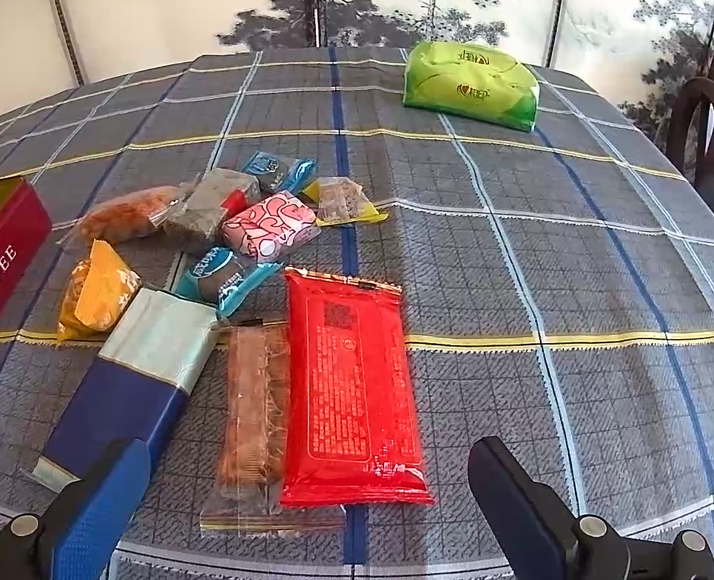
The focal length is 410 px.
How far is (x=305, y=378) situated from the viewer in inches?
6.29

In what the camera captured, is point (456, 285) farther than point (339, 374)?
Yes

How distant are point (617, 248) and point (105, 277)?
342 mm

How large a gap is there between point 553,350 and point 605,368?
1.43 inches

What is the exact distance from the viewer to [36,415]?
0.535ft

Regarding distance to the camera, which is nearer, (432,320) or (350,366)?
(350,366)

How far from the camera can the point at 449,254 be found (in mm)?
251

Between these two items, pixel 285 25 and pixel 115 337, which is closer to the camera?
pixel 115 337

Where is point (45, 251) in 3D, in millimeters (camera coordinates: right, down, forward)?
(-232, -35, 245)

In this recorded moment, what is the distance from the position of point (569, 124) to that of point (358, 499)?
0.46 m

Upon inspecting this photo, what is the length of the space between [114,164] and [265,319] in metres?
0.24

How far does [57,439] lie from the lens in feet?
0.47

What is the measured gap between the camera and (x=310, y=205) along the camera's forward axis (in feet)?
0.85

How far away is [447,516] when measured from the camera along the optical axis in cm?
15.0

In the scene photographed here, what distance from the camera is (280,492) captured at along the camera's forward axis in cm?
14.2

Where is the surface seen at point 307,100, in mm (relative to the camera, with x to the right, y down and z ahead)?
(-47, -199, 397)

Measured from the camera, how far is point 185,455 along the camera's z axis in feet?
0.53
